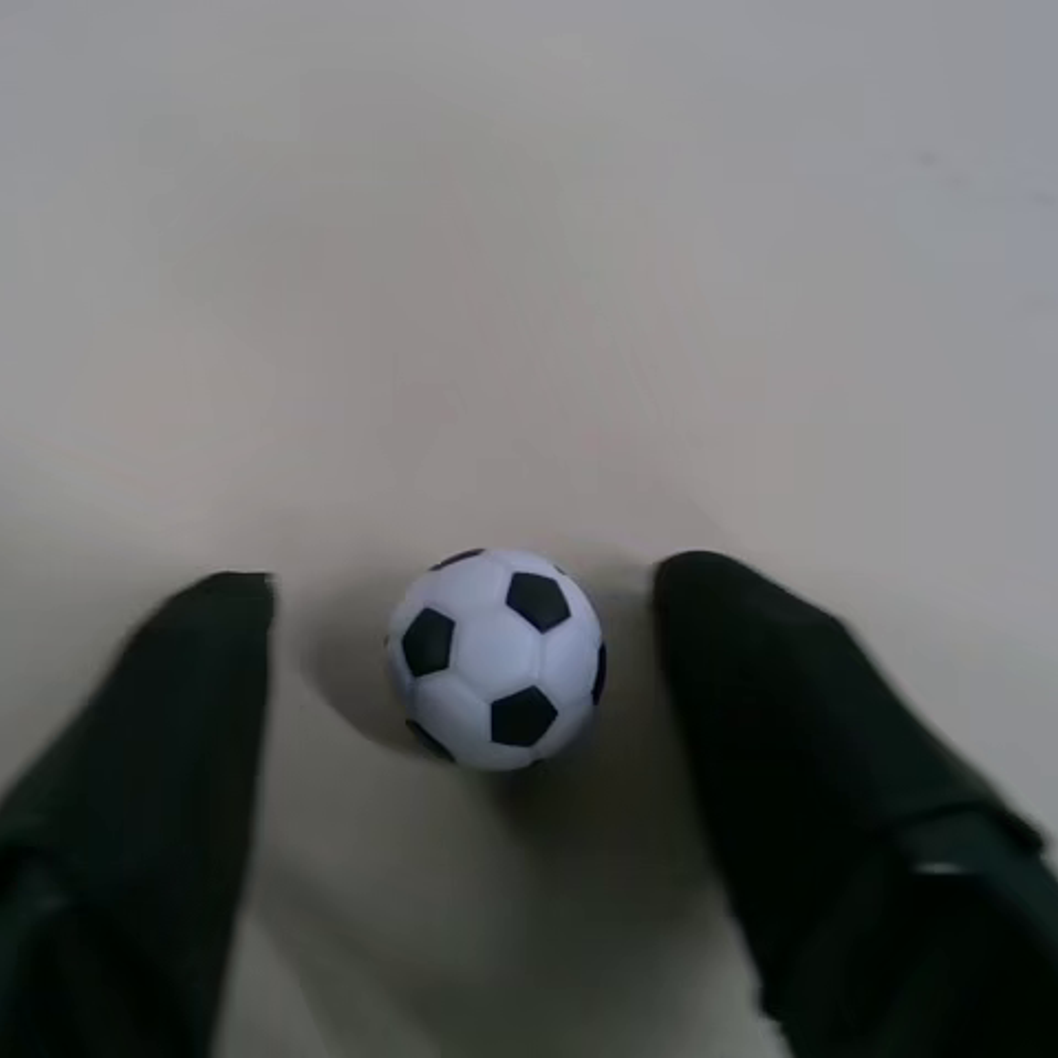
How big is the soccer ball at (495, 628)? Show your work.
Physical span: about 2.2 cm
Edge pixels: (495, 549), (495, 770)
Apparent span = 770 - 549 = 221 px
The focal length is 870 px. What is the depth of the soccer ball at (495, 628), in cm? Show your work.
Depth = focal length * physical span / apparent span = 870 * 2.2 / 221 = 8.7 cm
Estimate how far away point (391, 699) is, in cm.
9.7
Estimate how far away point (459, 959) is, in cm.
8.3
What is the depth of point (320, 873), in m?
0.087
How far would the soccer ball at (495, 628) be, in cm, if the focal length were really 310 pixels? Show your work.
Depth = focal length * physical span / apparent span = 310 * 2.2 / 221 = 3.1 cm
